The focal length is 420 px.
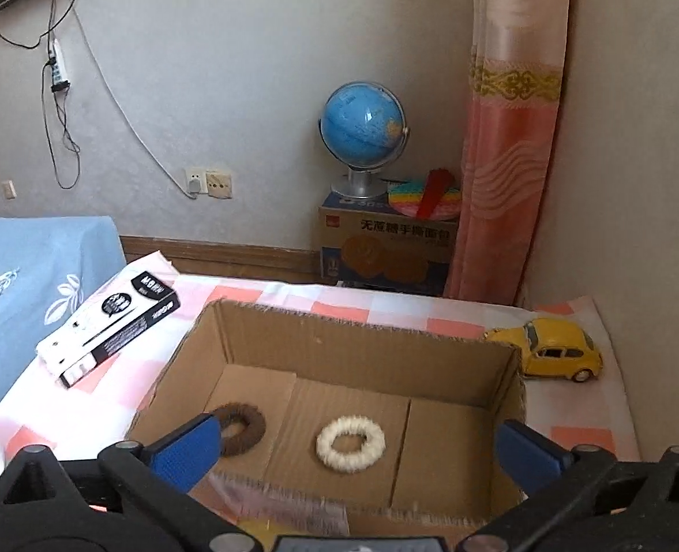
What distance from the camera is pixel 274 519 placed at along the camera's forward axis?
0.212 meters

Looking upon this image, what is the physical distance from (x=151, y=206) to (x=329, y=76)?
2.573ft

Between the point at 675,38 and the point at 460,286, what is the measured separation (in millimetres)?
653

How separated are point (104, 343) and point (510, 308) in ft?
1.331

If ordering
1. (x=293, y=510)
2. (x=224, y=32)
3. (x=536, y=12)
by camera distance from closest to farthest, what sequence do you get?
(x=293, y=510)
(x=536, y=12)
(x=224, y=32)

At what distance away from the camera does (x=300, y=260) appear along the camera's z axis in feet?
4.565

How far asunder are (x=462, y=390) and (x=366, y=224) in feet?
2.419

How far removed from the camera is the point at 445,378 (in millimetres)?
299

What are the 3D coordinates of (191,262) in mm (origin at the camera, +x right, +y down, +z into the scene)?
(-527, -56, 1481)

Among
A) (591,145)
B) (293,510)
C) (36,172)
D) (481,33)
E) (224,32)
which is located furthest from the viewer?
(36,172)

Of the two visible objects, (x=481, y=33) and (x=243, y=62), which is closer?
(x=481, y=33)

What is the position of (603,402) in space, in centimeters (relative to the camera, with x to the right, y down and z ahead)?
(22.5, 10.3, 30.6)

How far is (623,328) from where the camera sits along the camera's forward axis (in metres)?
0.347

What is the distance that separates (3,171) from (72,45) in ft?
2.462

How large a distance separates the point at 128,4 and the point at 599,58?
126.9 centimetres

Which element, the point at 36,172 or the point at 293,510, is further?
the point at 36,172

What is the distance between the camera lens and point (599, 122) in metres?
0.458

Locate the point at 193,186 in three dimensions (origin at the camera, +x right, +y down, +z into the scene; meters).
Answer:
(-0.480, -0.300, 1.348)

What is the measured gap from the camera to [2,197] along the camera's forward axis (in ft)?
5.095

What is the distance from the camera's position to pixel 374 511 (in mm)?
187

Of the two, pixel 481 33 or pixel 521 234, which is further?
pixel 521 234

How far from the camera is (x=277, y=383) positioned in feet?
1.087

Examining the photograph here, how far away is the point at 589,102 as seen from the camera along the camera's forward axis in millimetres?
498
